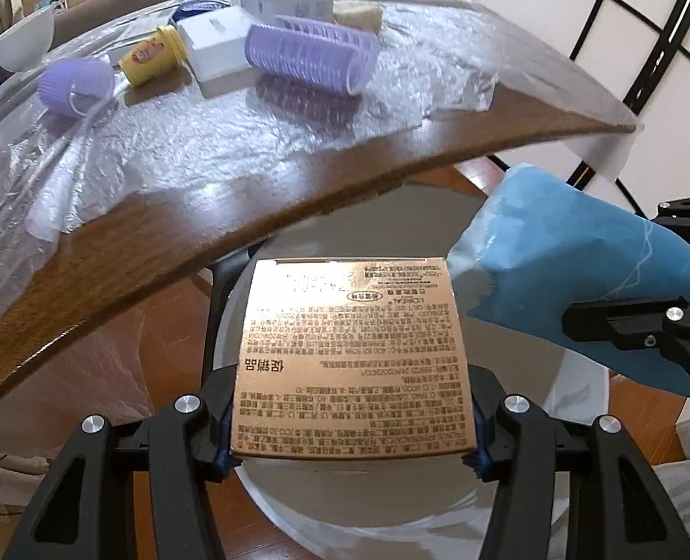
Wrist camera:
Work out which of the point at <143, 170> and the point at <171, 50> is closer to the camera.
the point at <143, 170>

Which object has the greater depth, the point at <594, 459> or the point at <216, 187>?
the point at <216, 187>

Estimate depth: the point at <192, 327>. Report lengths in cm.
88.2 cm

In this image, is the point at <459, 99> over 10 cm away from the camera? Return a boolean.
true

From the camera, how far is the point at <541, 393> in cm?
26.2 cm

